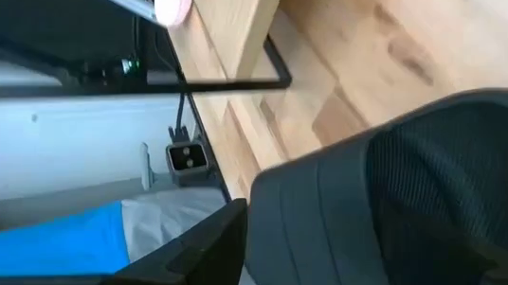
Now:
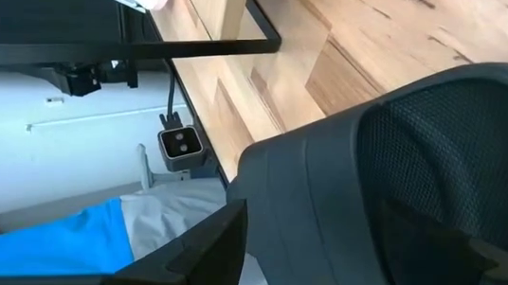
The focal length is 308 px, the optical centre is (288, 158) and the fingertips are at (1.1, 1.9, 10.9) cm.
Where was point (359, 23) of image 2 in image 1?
[365, 80]
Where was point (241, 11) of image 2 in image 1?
[257, 52]
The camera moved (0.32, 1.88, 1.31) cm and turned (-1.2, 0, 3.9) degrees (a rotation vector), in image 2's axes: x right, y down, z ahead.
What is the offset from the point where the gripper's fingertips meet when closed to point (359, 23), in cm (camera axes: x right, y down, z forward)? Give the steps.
Match in image 1: (365, 80)
Lens distortion: small
Corrected for the turn = (365, 80) rotated by (1.2, 0, -3.9) degrees = (360, 68)
Parallax in y = 68 - 23 = 45 px
Pixels from centre = 68 - 158 = -90 px
Depth = (focal length × move down - pixels from centre × move ahead) / parallax = (308 × 1.88 - (-90) × 1.31) / 45 = (579.04 - (-117.9)) / 45 = 696.94 / 45 = 15.5 cm
Right of the camera = (x - centre x) × depth / focal length = (359 - 288) × 15.5 / 308 = 3.6 cm
Down from the camera = (y - centre y) × depth / focal length = (23 - 158) × 15.5 / 308 = -6.8 cm
From the fingertips = (right, down, depth) - fingertips = (3.6, -6.8, 15.5) - (1.1, 1.9, 10.9) = (2.5, -8.7, 4.6) cm
If I closed now, would that point be between the fingertips? no
